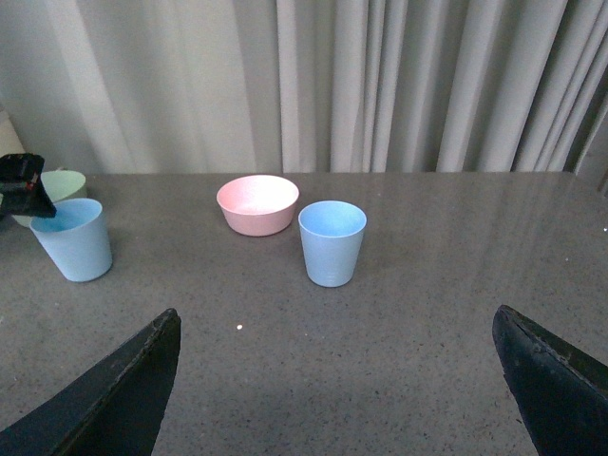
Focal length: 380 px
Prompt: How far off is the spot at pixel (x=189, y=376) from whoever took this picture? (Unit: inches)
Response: About 14in.

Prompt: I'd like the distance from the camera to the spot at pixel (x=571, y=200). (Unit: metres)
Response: About 0.65m.

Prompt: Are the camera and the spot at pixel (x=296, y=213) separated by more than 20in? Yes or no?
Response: Yes.

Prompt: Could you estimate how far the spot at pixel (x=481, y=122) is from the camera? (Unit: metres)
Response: About 0.71m.

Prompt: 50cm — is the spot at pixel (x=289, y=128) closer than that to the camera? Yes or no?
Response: No.

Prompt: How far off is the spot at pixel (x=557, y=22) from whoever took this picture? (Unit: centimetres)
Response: About 57cm.

